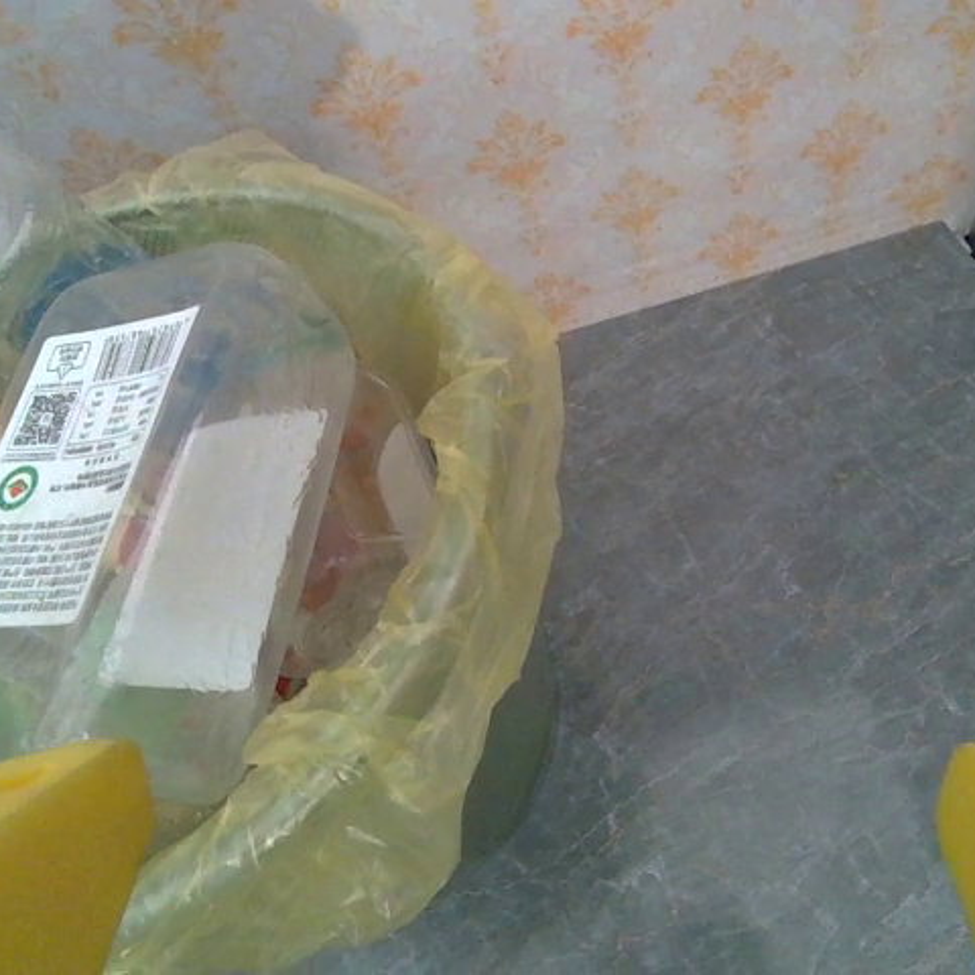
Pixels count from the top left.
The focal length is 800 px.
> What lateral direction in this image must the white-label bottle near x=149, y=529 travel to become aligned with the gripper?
right
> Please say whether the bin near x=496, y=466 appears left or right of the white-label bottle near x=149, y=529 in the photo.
right
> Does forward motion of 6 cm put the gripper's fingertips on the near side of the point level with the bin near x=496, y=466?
Yes
